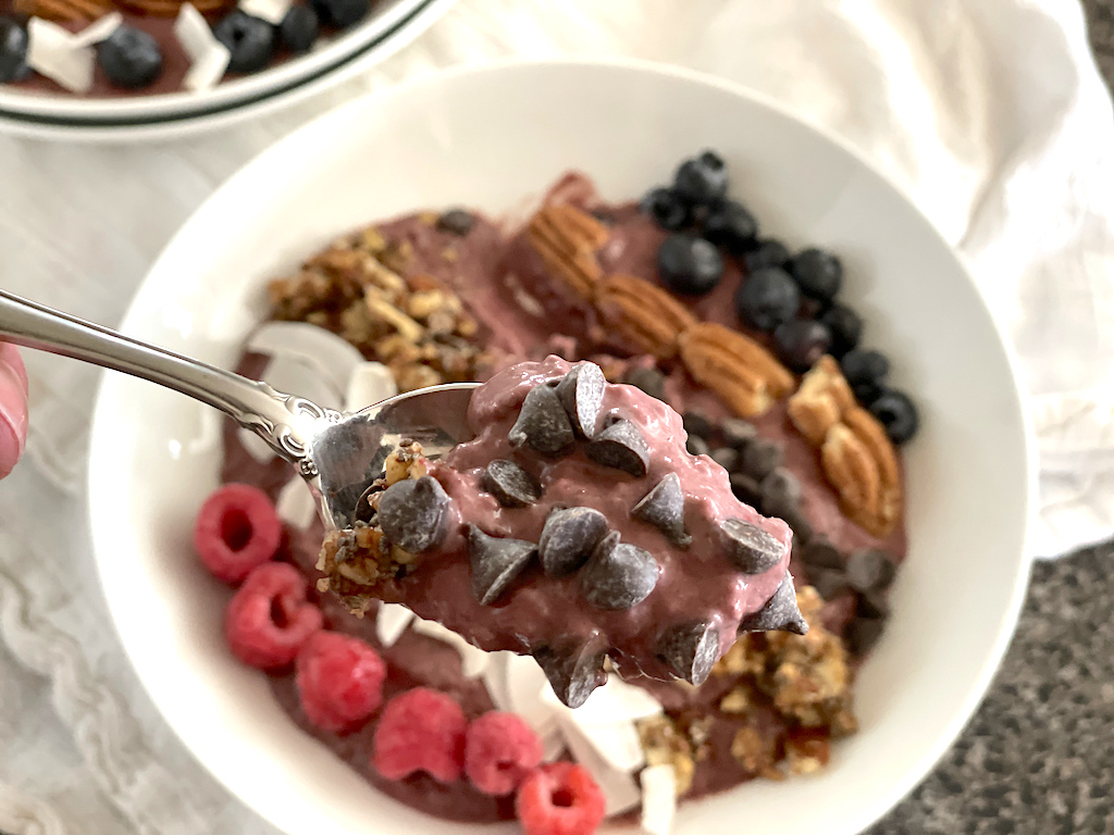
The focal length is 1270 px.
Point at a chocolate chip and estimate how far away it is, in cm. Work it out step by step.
Pixel: (415, 513)
Endpoints: (410, 551), (422, 475)
Apparent size = √((422 - 410)² + (551 - 475)²) = 77 px
Physical size ≈ 1.1 cm
Distance from the camera = focal length · physical size / apparent size = 1270 · 1.1 / 77 = 18.1 cm
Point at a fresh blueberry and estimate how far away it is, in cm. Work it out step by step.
Pixel: (767, 298)
Endpoints: (739, 316), (793, 283)
Apparent size = √((793 - 739)² + (316 - 283)²) = 63 px
Physical size ≈ 1.4 cm
Distance from the camera = focal length · physical size / apparent size = 1270 · 1.4 / 63 = 28.2 cm
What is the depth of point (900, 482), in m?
0.263
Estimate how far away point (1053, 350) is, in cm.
27.2
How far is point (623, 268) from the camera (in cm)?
27.9
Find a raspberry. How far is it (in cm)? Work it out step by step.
Pixel: (270, 617)
Endpoints: (254, 665), (287, 564)
Apparent size = √((287 - 254)² + (665 - 564)²) = 106 px
Physical size ≈ 2.0 cm
Distance from the camera = focal length · physical size / apparent size = 1270 · 2.0 / 106 = 24.0 cm
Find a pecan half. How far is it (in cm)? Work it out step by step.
Pixel: (643, 314)
Endpoints: (597, 284), (679, 336)
Apparent size = √((679 - 597)² + (336 - 284)²) = 97 px
Physical size ≈ 2.0 cm
Distance from the camera = focal length · physical size / apparent size = 1270 · 2.0 / 97 = 26.2 cm
